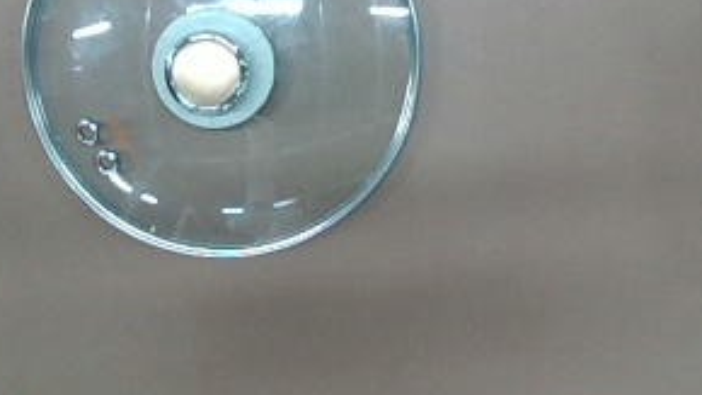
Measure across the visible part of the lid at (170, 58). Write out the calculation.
Physical size ≈ 23.8 cm
Endpoints: (25, 58), (419, 58)
Size in the image = 419 - 25 = 394 px
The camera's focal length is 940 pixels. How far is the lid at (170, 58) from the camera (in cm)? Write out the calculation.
Distance = focal length × physical size / size in the image = 940 × 23.8 / 394 = 56.8 cm
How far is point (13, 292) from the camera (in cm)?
58.3
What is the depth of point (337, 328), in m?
0.587
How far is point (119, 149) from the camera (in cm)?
57.4
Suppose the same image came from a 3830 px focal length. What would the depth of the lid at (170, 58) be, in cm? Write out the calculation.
Distance = focal length × physical size / size in the image = 3830 × 23.8 / 394 = 231.4 cm
